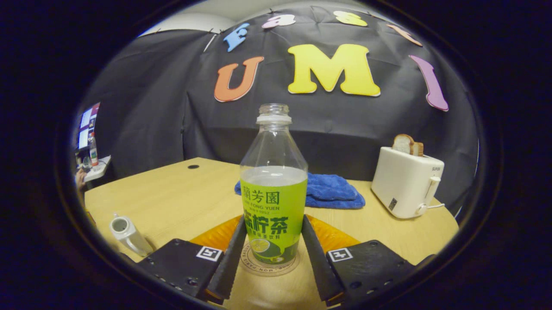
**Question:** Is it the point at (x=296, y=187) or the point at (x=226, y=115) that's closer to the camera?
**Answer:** The point at (x=296, y=187).

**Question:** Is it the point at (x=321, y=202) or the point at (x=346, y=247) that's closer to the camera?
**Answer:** The point at (x=346, y=247).

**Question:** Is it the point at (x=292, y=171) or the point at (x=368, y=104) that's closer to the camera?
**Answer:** The point at (x=292, y=171).

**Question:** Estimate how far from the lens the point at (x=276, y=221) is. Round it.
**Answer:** 4 inches.

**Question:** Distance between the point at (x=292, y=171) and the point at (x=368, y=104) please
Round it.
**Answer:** 18 inches.

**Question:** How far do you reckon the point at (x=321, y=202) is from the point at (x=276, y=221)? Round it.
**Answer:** 9 inches.

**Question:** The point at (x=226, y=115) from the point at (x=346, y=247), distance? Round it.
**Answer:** 28 inches.

